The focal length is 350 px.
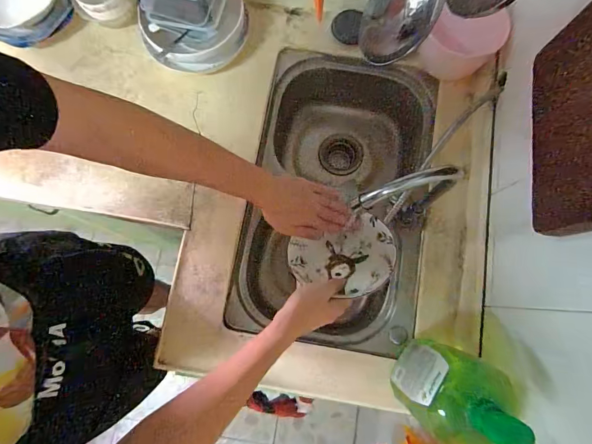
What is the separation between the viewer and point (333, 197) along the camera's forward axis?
0.60 metres

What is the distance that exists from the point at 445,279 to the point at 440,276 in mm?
11

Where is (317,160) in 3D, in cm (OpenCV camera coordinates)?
(5.7, -16.2, 91.7)

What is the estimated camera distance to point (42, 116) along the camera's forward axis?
30.3cm

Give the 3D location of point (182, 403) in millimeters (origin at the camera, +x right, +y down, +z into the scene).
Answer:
(-124, 198, 381)

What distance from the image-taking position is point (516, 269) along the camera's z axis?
1.805ft

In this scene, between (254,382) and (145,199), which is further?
(145,199)

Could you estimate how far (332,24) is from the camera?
75.7 centimetres

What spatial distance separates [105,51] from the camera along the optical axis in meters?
0.74

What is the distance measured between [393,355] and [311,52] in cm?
64.8

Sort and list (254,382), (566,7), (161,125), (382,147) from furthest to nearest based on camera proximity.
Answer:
(382,147), (566,7), (254,382), (161,125)

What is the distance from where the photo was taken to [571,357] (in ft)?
1.50

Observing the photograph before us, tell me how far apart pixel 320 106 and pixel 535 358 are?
68.2 centimetres

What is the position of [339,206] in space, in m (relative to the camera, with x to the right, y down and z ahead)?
(0.074, -0.027, 0.600)

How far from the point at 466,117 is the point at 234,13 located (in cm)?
50.3

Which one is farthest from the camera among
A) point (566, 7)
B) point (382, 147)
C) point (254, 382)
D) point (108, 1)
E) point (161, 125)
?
point (382, 147)

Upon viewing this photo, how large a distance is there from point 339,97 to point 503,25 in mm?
351

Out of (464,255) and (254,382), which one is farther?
(464,255)

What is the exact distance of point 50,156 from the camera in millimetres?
698

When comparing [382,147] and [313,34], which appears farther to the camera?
[382,147]

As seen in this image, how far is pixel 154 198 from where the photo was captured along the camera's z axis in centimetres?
68.4

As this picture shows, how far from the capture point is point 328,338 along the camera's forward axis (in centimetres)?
65.4

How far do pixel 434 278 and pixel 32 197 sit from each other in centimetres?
80.0
